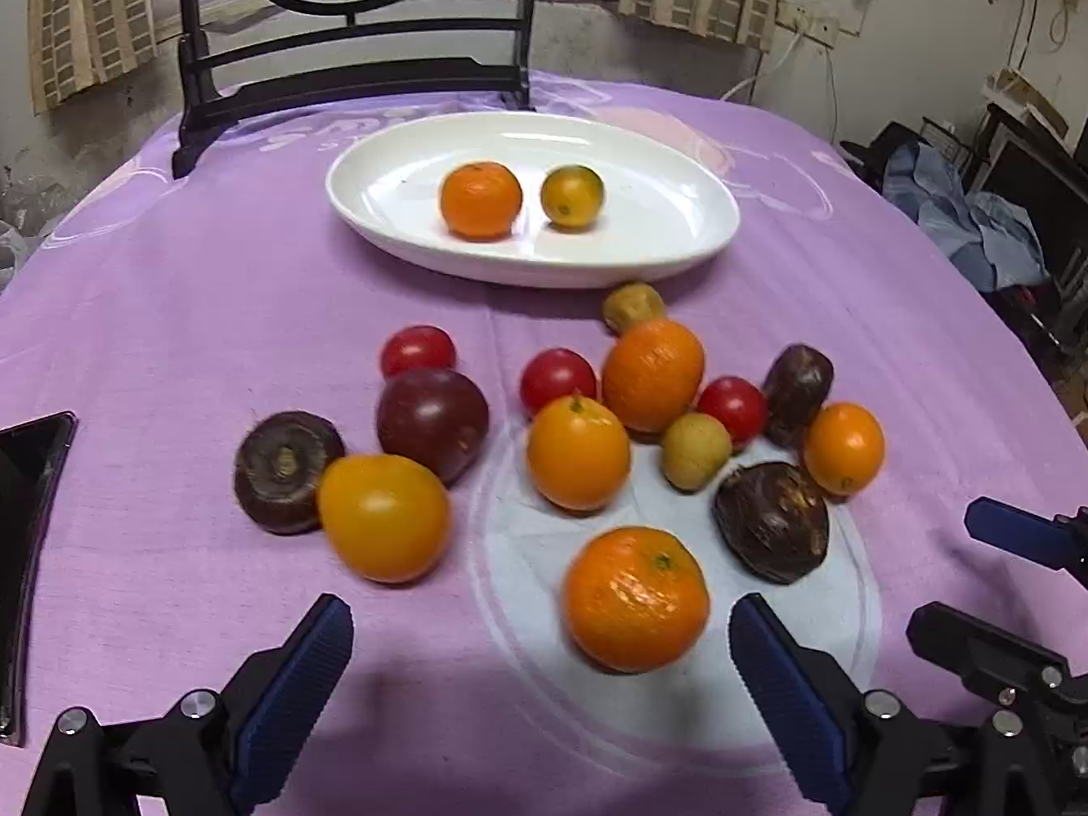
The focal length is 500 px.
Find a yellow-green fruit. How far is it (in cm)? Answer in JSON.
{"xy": [699, 446], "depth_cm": 17.1}
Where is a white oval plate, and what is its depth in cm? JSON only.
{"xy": [667, 217], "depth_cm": 30.1}
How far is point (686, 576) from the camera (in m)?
0.133
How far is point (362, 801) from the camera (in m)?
0.112
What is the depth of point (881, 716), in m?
0.062
